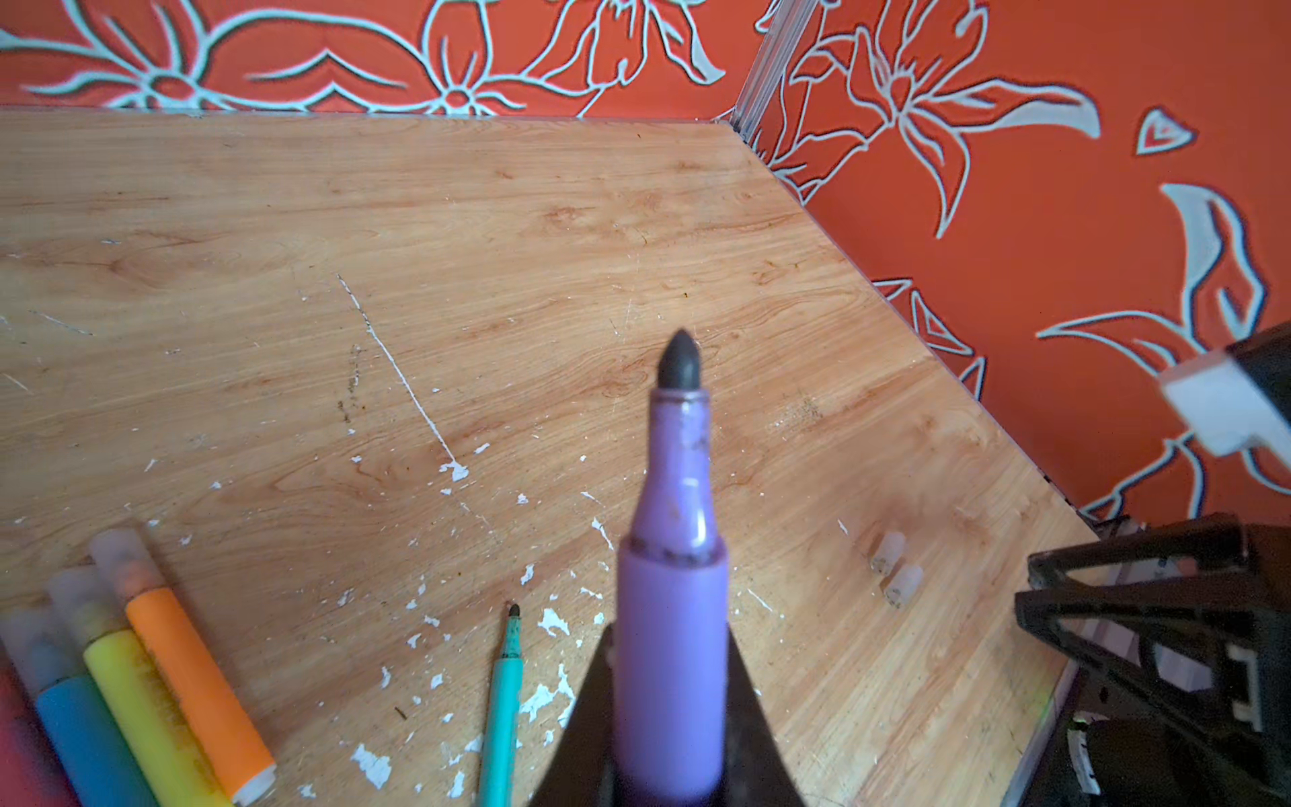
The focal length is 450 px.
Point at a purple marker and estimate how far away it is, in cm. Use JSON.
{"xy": [670, 631], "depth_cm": 5.6}
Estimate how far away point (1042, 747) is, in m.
0.330
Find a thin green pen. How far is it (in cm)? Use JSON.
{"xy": [508, 668], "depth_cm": 23.7}
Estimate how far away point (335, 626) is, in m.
0.232
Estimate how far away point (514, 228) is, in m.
0.428
